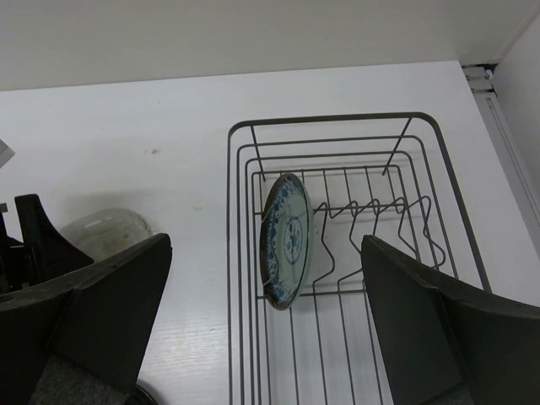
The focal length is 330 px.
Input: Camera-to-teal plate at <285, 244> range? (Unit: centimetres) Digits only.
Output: 38.7
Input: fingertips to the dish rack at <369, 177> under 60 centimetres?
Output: Yes
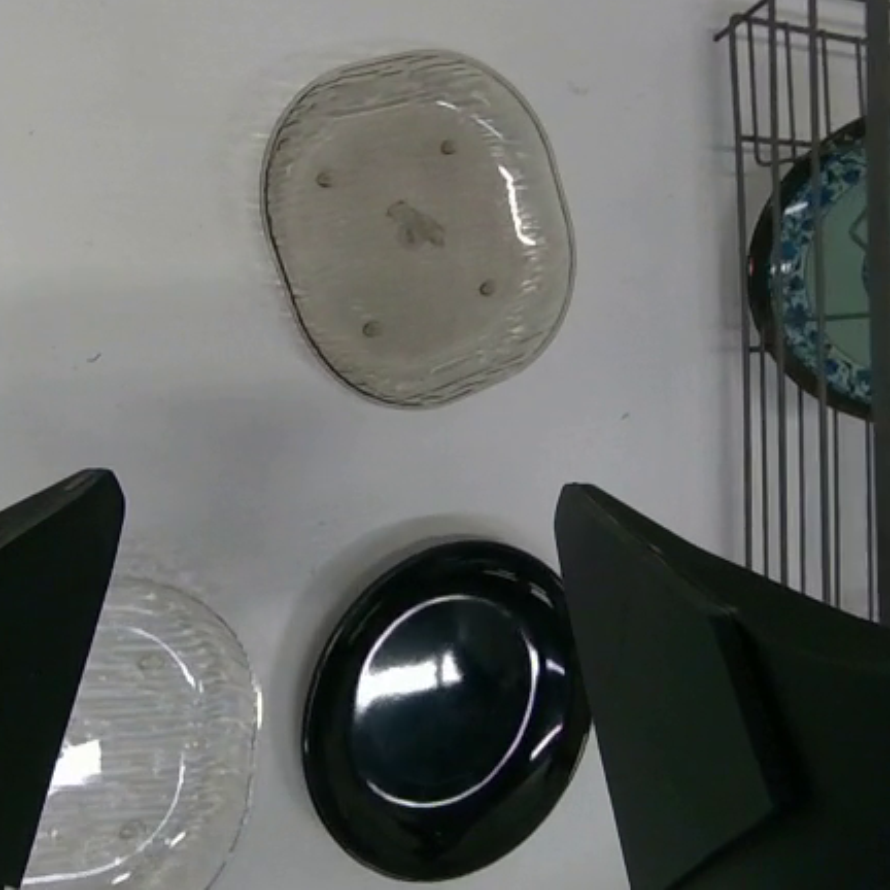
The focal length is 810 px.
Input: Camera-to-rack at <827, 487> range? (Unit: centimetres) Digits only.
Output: 48.0
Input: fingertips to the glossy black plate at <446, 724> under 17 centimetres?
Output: No
